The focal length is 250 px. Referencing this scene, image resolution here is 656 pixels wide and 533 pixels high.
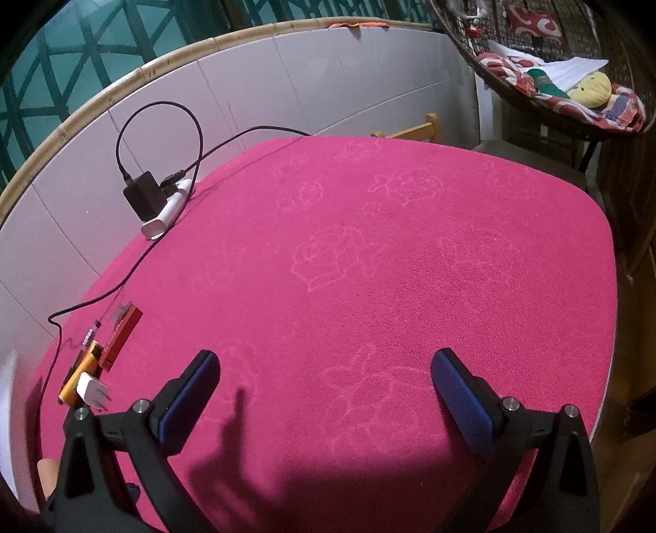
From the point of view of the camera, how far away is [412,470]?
0.277 ft

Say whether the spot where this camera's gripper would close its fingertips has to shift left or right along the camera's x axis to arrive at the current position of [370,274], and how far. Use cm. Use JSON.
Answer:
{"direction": "right", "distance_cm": 2.9}

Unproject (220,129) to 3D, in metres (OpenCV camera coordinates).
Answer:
(-0.215, -0.301, 0.420)

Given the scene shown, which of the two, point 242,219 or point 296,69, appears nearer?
point 242,219

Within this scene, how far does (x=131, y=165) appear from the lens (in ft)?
1.07

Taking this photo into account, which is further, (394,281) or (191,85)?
(191,85)

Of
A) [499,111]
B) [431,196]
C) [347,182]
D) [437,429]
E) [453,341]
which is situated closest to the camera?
[437,429]

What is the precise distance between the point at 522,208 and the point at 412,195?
0.10m

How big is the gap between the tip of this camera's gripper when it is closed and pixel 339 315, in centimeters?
2.7

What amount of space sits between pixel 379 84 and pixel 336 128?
0.27 m

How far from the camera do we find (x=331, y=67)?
51.8 cm

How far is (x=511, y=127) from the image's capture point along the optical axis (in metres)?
1.20

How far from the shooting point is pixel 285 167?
0.33m

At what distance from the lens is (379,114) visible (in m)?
0.72

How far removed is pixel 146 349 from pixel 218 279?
9.9 cm

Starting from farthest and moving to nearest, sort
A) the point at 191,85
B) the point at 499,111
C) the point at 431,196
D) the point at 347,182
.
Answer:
the point at 499,111 → the point at 191,85 → the point at 347,182 → the point at 431,196

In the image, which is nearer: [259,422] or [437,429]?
[437,429]

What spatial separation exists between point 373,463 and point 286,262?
15.3 cm

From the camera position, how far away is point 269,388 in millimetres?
133

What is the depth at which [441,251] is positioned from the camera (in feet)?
0.52

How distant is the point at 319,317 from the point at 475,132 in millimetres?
1903

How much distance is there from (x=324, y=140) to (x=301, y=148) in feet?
0.13

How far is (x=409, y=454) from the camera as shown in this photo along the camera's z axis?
0.09m

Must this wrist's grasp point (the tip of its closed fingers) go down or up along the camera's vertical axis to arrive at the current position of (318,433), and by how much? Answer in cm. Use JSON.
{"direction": "down", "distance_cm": 4.2}

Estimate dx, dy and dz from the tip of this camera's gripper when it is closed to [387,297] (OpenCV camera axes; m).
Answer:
(0.036, -0.024, 0.021)

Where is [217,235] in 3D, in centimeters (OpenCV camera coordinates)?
(-12.2, -4.6, 26.3)

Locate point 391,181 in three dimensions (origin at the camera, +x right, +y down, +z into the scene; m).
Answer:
(0.064, -0.092, 0.228)
